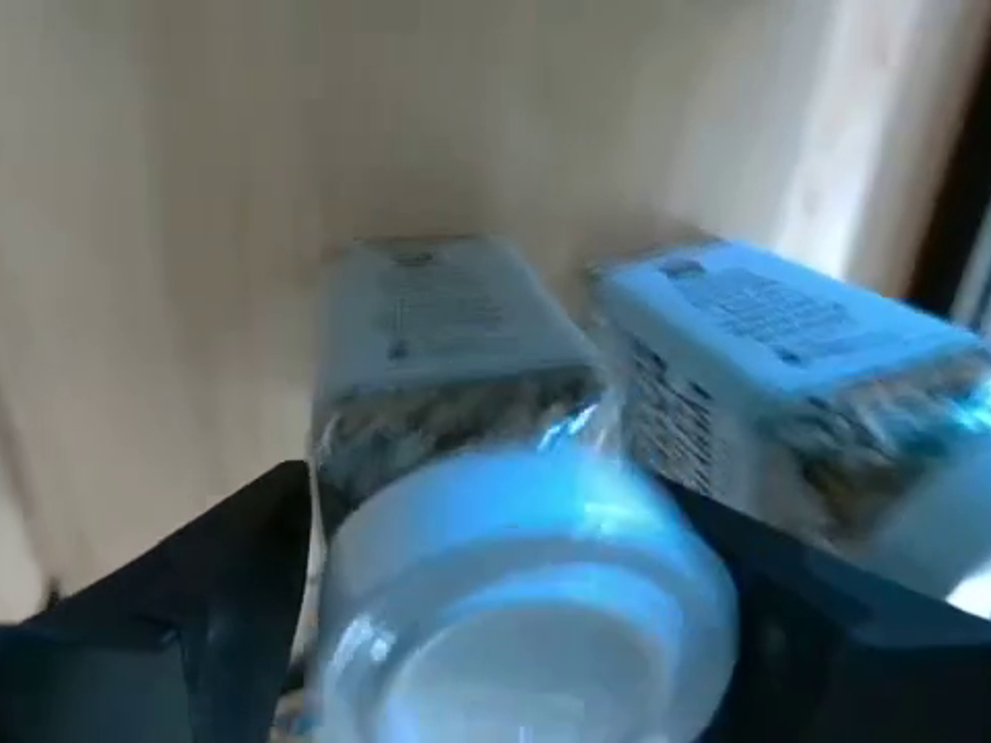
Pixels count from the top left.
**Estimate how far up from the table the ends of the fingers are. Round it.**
around 3 inches

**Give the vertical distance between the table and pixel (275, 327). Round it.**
around 0 inches

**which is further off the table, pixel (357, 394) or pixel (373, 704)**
pixel (373, 704)

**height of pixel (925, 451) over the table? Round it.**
around 4 inches

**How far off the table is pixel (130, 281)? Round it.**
around 0 inches

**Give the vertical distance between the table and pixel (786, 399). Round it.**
around 3 inches

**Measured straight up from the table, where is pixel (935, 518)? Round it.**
around 4 inches

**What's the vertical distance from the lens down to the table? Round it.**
around 6 inches

